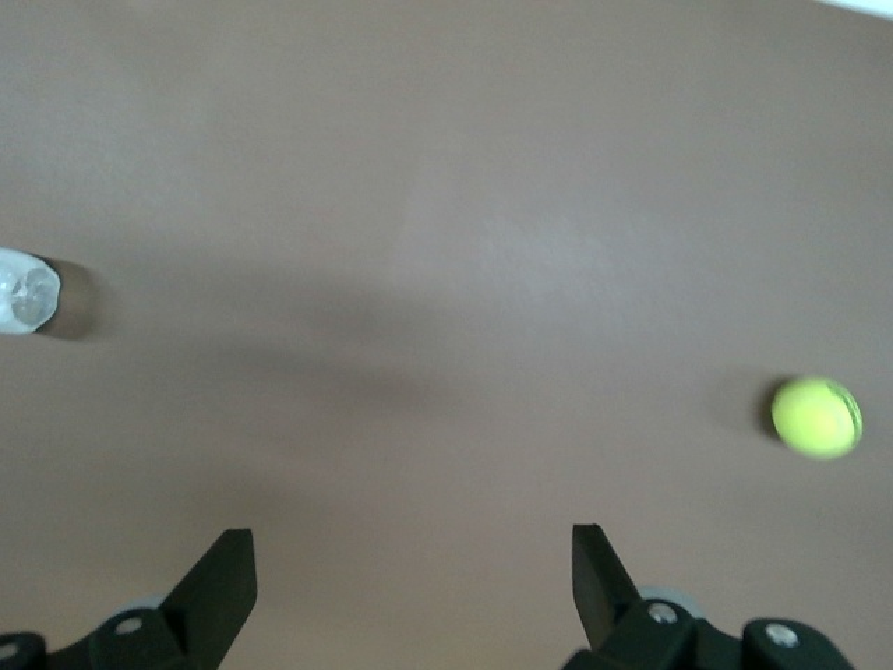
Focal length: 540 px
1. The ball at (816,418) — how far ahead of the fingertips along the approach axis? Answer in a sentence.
Projected onto the approach axis, the distance from the fingertips to the ball at (816,418) comes to 29.0 cm.
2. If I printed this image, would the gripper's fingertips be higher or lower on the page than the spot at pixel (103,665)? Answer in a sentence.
In the image, the gripper's fingertips appear higher than the spot at pixel (103,665).
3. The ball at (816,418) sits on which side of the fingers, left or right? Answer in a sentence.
Relative to my fingers, the ball at (816,418) is on my right.
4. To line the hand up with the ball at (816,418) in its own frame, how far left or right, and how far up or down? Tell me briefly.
Go 32.9 cm right and 4.4 cm down.
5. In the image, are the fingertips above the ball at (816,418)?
No.
